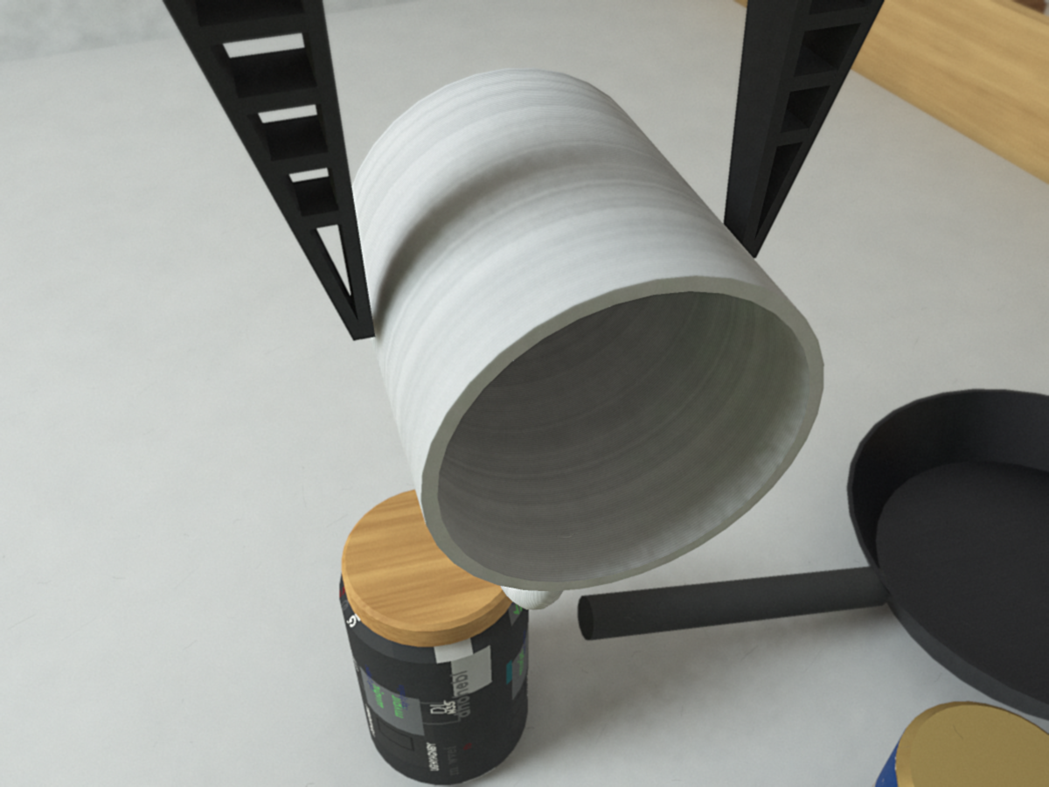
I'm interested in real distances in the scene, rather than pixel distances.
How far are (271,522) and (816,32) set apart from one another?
0.481m

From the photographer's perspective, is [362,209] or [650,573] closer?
[362,209]

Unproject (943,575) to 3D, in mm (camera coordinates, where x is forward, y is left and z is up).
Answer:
(543, -249, -108)

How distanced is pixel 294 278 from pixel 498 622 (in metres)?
0.473

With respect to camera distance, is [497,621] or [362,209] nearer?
[362,209]

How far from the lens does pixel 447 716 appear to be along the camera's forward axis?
0.403 metres

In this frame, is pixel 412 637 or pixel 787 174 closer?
pixel 787 174

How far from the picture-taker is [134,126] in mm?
981

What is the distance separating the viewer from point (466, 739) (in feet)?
1.380

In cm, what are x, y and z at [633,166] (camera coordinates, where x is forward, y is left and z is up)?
(17.4, -2.1, 4.3)

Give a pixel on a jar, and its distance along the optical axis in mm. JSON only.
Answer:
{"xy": [431, 650], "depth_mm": 373}

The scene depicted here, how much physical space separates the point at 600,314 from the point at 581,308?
0.104 meters

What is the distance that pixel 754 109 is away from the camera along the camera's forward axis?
17.7cm

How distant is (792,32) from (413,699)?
0.318m

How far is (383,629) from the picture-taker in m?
0.370

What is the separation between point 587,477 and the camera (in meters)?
0.215

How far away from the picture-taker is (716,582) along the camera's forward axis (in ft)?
1.544

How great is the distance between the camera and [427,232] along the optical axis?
6.80 inches
